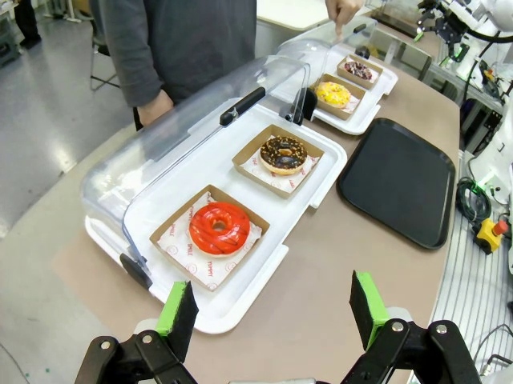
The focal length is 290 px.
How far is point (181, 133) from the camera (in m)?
0.334
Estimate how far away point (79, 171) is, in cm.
165.5
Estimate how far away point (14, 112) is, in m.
1.877
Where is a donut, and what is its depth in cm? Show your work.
Position in the image: (220, 226)
Opposite edges: (194, 216), (245, 241)
Apparent size = sqrt((245 - 194)^2 + (241 - 216)^2) = 57 px
Real size ≈ 8.8 cm
Distance = focal length * real size / apparent size = 290 * 8.8 / 57 = 44.8 cm
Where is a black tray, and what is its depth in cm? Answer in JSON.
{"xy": [396, 178], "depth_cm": 60.5}
